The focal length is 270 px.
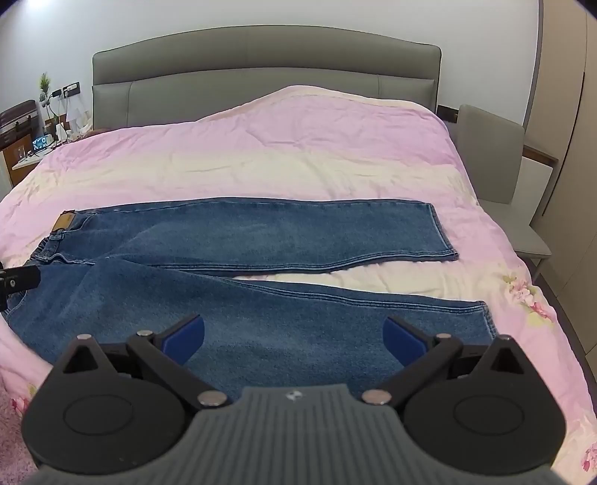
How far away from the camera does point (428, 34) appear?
109.5cm

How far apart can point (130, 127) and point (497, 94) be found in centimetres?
226.1

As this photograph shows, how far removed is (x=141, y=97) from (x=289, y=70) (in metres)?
0.836

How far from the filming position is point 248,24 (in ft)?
3.855

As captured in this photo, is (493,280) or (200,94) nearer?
(493,280)

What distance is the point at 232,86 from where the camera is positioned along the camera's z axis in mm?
1239

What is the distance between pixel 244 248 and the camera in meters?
0.514

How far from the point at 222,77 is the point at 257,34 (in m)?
0.294

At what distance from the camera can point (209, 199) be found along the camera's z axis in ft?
2.136

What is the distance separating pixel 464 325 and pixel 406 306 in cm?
10.4

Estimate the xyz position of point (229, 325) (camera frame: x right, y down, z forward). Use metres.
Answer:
(-0.088, 0.105, 0.377)

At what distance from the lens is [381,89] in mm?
1192

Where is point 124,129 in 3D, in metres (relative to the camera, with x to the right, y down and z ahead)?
(-0.782, -0.566, 1.052)

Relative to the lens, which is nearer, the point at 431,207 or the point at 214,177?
the point at 431,207

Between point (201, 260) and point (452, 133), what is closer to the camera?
point (201, 260)

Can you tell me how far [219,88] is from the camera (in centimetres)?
124.2

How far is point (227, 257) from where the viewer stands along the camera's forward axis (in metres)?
0.492
